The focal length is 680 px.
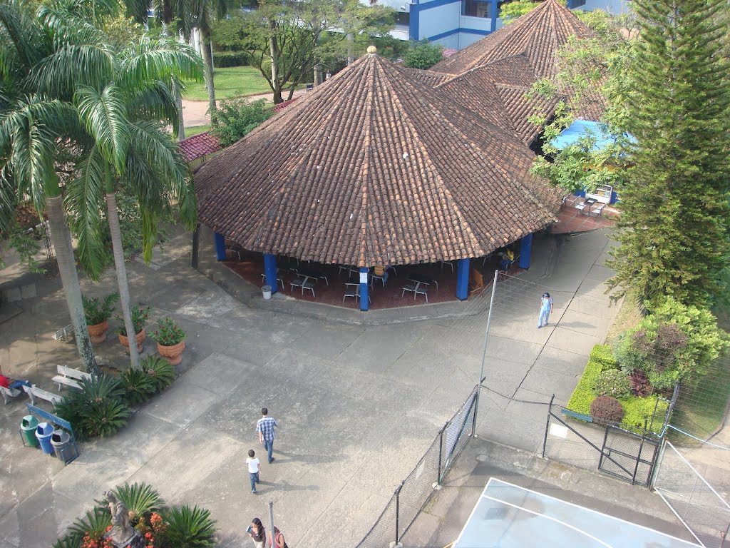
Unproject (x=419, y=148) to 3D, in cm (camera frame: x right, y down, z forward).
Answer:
(177, -408, 2211)

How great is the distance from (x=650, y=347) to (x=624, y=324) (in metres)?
3.22

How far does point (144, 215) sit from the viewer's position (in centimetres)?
1602

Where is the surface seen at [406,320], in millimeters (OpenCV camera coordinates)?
(1323, 1459, 21641)

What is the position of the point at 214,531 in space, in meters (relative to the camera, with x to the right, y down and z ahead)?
(-3.04, 5.21, 13.83)

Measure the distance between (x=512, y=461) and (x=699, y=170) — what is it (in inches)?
368

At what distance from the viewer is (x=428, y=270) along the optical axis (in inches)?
957

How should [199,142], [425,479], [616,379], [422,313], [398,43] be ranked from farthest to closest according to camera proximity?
1. [398,43]
2. [199,142]
3. [422,313]
4. [616,379]
5. [425,479]

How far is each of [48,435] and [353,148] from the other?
12.2m

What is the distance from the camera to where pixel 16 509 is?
47.9 feet

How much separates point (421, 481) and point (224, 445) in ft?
15.9

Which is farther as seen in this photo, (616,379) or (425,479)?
(616,379)

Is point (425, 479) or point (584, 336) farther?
point (584, 336)

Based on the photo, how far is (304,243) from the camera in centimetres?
2061

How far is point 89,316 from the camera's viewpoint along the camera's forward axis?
20.1 m

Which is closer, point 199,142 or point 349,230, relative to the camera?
point 349,230

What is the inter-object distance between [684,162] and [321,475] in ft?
41.6

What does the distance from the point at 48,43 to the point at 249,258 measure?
11.5 meters

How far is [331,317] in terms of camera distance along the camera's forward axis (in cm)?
2166

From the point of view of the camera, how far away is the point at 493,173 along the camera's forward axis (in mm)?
23016

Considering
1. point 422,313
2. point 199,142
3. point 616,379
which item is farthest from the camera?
point 199,142

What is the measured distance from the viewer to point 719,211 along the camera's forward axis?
62.1ft

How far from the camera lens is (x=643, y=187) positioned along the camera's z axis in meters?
19.6
